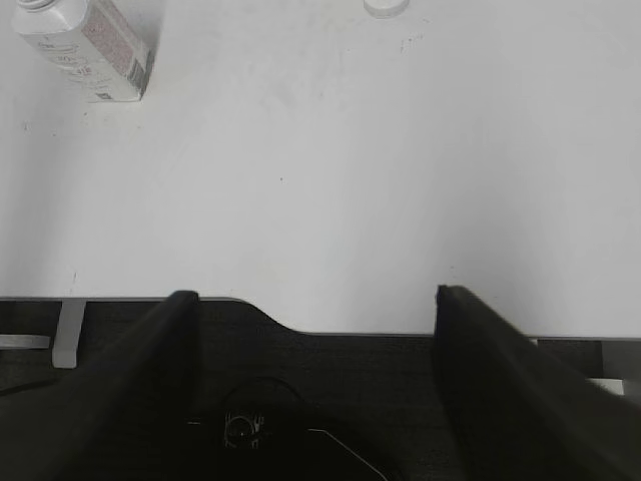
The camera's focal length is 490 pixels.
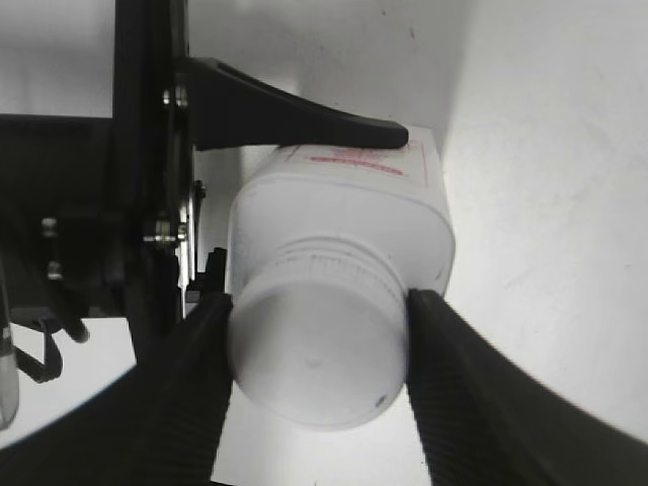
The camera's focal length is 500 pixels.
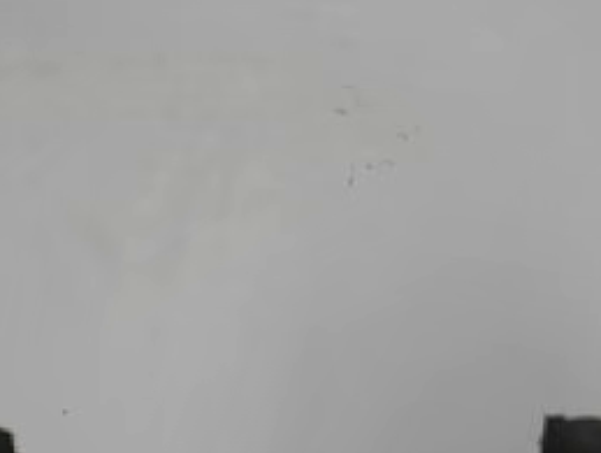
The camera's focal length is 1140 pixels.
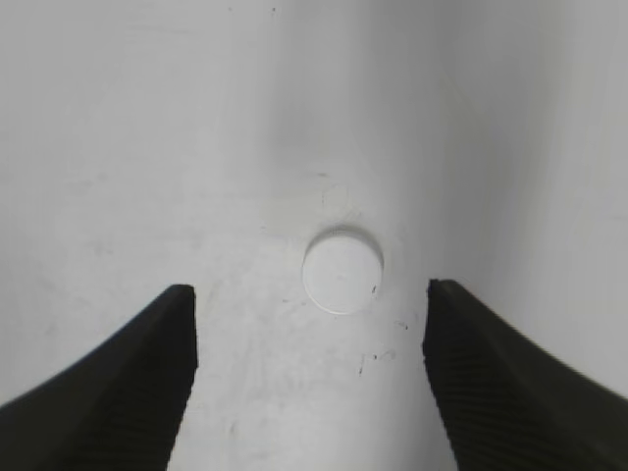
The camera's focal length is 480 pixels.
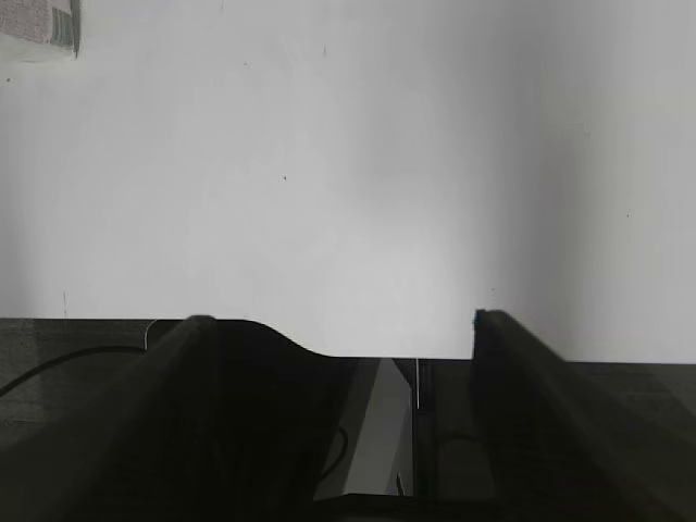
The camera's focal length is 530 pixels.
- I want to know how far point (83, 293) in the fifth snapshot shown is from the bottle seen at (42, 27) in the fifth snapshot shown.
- 6.7 in
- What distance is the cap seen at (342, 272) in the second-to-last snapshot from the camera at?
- 8.8 in
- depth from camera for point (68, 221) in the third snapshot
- 17.3 in
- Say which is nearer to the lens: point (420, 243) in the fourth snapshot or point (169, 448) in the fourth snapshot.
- Point (169, 448) in the fourth snapshot
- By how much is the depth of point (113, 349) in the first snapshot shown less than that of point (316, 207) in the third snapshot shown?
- 13.9 in
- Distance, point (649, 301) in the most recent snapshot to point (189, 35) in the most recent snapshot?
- 12.4 in
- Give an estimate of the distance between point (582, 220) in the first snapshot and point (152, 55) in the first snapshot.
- 14.9 in
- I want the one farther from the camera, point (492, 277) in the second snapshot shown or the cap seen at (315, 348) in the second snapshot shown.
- Point (492, 277) in the second snapshot shown
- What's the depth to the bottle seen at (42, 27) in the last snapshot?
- 12.1 in
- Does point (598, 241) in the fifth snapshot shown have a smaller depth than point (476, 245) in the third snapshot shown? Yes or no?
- Yes
